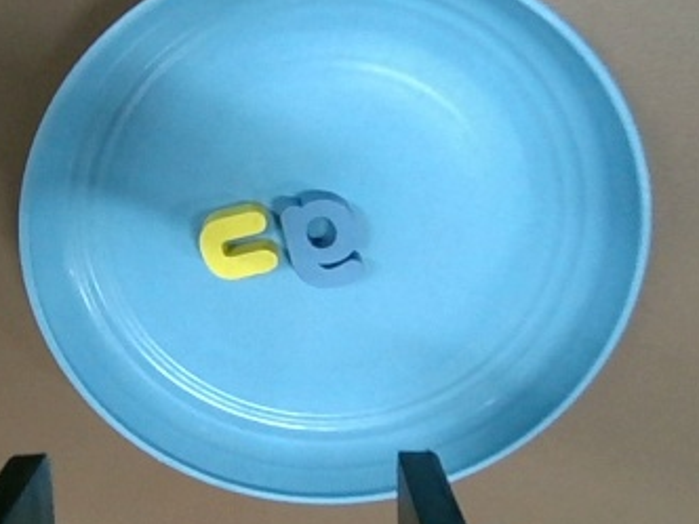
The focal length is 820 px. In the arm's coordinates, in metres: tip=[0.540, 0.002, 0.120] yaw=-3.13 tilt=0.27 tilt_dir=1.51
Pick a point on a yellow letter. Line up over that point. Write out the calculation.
Yellow letter: pixel (243, 222)
Going straight down, the gripper lands at: (248, 235)
Error right in the image ≈ -0.002 m
Error up in the image ≈ 0.004 m
Image right, in the arm's axes = (cos(yaw), sin(yaw)) = (cos(-3.13), sin(-3.13)) = (-1.000, -0.012)
Image up, in the arm's axes = (-sin(yaw), cos(yaw)) = (0.012, -1.000)
Move = error right × image right + error up × image up = -0.002 × (-1.000, -0.012) + 0.004 × (0.012, -1.000) = (0.002, -0.004) m
Goal = tip + move = (0.540, 0.002) + (0.002, -0.004) = (0.542, -0.002) m
Length of the move = √(0.002² + (-0.004)²) = 0.004 m
Lined up to begin with (within 0.02 m)? 0.004 < 0.02, so yes
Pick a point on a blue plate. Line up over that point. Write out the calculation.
Blue plate: pixel (388, 76)
Going straight down, the gripper lands at: (248, 235)
Error right in the image ≈ 0.045 m
Error up in the image ≈ 0.051 m
Image right, in the arm's axes = (cos(yaw), sin(yaw)) = (cos(-3.13), sin(-3.13)) = (-1.000, -0.012)
Image up, in the arm's axes = (-sin(yaw), cos(yaw)) = (0.012, -1.000)
Move = error right × image right + error up × image up = 0.045 × (-1.000, -0.012) + 0.051 × (0.012, -1.000) = (-0.044, -0.052) m
Goal = tip + move = (0.540, 0.002) + (-0.044, -0.052) = (0.496, -0.050) m
Length of the move = √((-0.044)² + (-0.052)²) = 0.068 m
Lined up to begin with (within 0.02 m)? 0.068 ≥ 0.02, so no
